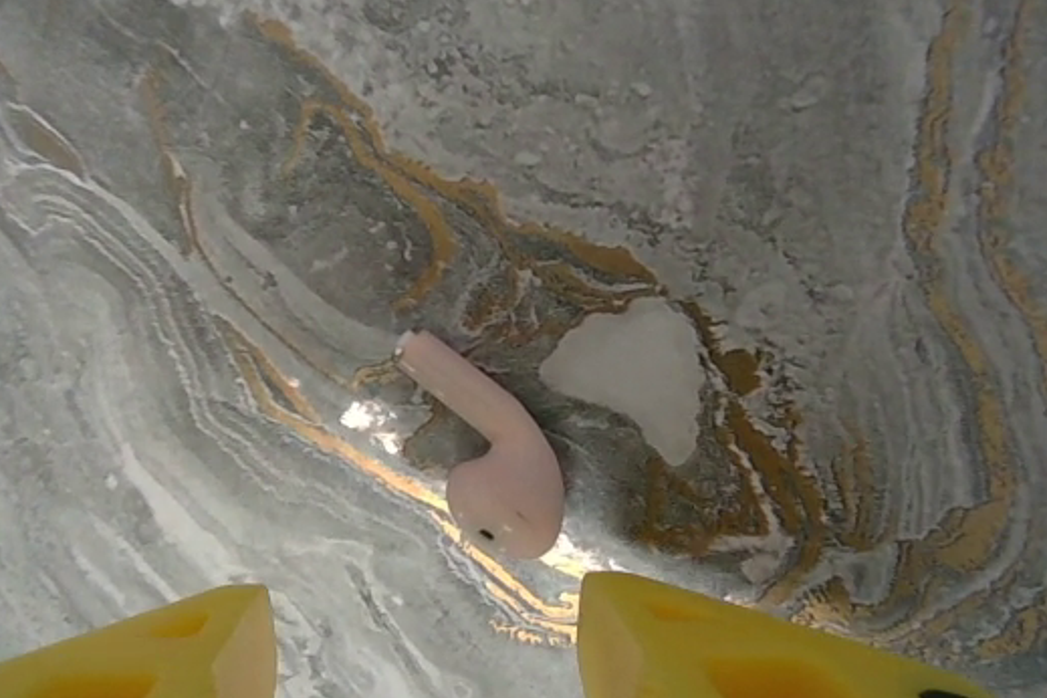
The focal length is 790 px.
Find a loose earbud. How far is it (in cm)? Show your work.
Location: (493, 460)
Opposite edges: (455, 352), (530, 558)
Span in pixels = sqrt((530 - 455)^2 + (558 - 352)^2) = 219 px
True span ≈ 2.9 cm
Depth = focal length * true span / span in pixels = 790 * 2.9 / 219 = 10.5 cm
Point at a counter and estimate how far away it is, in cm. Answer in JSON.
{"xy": [11, 235], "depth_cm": 12.9}
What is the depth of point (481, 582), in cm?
11.4
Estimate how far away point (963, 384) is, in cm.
8.6
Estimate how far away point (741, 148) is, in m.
0.088
